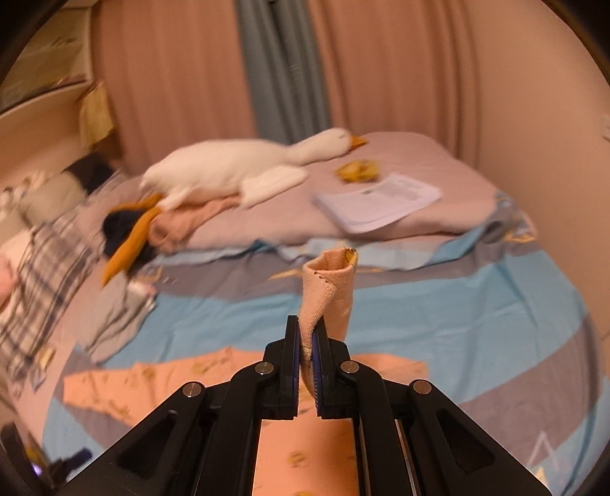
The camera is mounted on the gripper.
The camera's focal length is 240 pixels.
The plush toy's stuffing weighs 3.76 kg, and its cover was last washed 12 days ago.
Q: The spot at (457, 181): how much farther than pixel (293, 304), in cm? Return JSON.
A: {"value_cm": 15.9}
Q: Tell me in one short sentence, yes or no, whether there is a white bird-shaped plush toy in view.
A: Yes, a white plush toy shaped like a goose or duck is lying on the bed.
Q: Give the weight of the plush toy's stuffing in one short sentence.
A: The plush toy's stuffing weighs 3.76 kg.
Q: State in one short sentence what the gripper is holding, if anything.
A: The gripper is holding part of a peach-coloured piece of clothing.
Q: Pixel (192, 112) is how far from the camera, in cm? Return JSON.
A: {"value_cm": 106.1}
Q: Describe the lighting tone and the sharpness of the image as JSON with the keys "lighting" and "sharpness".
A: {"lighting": "warm and dim", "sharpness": "slightly soft"}
